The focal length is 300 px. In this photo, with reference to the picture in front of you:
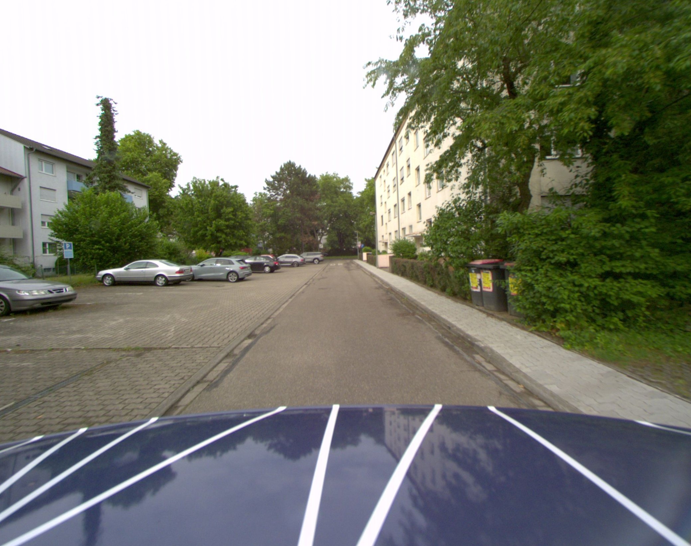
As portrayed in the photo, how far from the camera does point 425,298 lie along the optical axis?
9654mm

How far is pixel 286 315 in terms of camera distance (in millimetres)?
8210

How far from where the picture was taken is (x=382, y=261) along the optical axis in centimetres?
2495

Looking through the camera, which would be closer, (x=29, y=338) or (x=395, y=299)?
(x=29, y=338)

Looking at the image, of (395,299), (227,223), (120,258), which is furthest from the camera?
(227,223)

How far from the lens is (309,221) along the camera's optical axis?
44.4 m

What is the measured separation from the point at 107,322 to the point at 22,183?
3279cm

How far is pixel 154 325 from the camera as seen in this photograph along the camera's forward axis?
748cm

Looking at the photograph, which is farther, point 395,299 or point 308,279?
point 308,279

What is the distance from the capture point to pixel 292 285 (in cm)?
1562

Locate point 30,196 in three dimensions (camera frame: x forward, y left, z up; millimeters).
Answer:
(27596, 30198, 7333)

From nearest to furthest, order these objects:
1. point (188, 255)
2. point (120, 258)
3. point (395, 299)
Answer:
1. point (395, 299)
2. point (120, 258)
3. point (188, 255)

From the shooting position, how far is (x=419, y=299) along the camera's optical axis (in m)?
9.58

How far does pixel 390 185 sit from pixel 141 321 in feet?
99.9

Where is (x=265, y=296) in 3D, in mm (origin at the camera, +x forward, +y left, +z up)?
(11789, 3135, -911)

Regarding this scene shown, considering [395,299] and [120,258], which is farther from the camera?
[120,258]

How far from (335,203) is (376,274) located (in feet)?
148

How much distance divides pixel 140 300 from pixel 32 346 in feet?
19.9

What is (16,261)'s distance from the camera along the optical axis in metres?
12.4

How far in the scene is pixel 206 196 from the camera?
102 ft

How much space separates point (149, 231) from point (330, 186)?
161ft

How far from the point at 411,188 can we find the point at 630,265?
2132 cm

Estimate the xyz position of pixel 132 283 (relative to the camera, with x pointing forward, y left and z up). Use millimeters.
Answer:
(15150, 10893, -508)
